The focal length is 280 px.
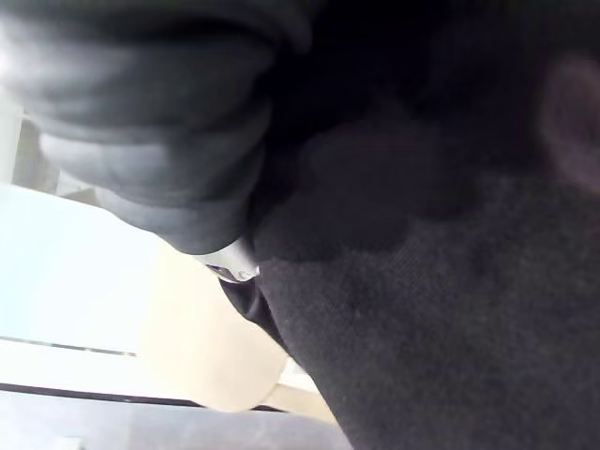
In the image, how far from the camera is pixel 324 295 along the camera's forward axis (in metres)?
0.07

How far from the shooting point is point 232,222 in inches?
2.97

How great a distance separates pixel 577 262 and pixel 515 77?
38mm

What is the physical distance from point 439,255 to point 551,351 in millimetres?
27

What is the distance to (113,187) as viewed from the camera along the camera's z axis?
2.47 inches

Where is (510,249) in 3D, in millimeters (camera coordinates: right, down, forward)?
(49, 3, 64)

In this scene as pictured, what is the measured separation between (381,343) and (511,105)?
0.06 metres

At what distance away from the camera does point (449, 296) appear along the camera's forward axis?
2.70 inches

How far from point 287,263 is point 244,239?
1.7cm

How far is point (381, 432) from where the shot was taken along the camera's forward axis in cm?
6.8

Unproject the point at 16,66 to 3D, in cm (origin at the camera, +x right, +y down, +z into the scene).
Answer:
(-3.7, -2.3, 3.7)

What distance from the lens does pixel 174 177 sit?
2.34 inches

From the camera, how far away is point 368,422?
0.229ft

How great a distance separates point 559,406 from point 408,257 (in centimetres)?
3.8

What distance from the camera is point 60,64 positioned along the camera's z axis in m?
0.04

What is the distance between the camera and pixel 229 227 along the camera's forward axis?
0.248 ft

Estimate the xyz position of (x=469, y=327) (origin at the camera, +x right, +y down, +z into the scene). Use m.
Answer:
(0.040, 0.021, 0.065)

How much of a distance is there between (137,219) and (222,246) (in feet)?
0.07
